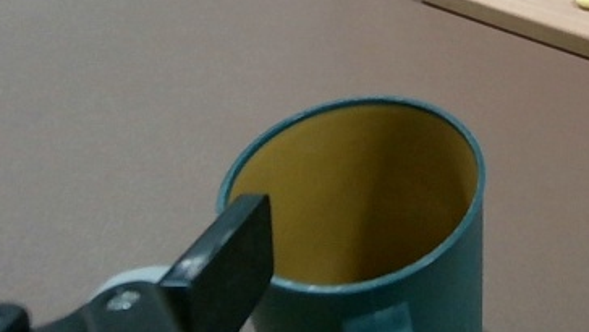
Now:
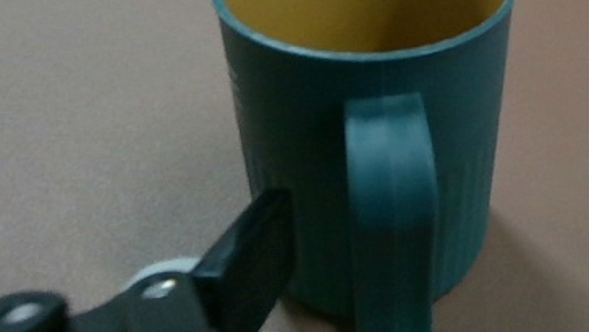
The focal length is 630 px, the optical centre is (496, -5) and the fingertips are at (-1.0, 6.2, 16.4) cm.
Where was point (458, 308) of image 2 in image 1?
out of view
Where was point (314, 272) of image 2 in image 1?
out of view
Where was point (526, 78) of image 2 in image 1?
[512, 179]
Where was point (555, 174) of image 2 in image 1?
[543, 288]
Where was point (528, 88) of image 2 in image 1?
[514, 191]
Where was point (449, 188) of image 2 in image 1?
out of view
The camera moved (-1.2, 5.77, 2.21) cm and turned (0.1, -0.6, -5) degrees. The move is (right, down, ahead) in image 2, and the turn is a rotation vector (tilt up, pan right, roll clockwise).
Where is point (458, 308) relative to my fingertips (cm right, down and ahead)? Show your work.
Match in image 1: out of view, so can't triangulate
Estimated depth: about 19.2 cm
Right of the camera = (x - centre x) * depth / focal length = (458 - 496) * 19.2 / 630 = -1.2 cm
Down from the camera = (y - centre y) * depth / focal length = (308 - (-5)) * 19.2 / 630 = 9.5 cm
Offset = (right, down, depth) - fingertips = (-1.2, 9.5, 19.2) - (-1.0, 6.2, 16.4) = (-0.2, 3.3, 2.8) cm
If I closed now, would that point be between the fingertips? no
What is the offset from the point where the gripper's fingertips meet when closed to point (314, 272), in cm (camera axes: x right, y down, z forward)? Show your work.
Match in image 1: out of view, so can't triangulate
Estimated depth: about 17.3 cm
Right of the camera = (x - centre x) * depth / focal length = (314 - 496) * 17.3 / 630 = -5.0 cm
Down from the camera = (y - centre y) * depth / focal length = (272 - (-5)) * 17.3 / 630 = 7.6 cm
Offset = (right, down, depth) - fingertips = (-5.0, 7.6, 17.3) - (-1.0, 6.2, 16.4) = (-4.0, 1.4, 0.9) cm
If I closed now, would that point be between the fingertips? maybe
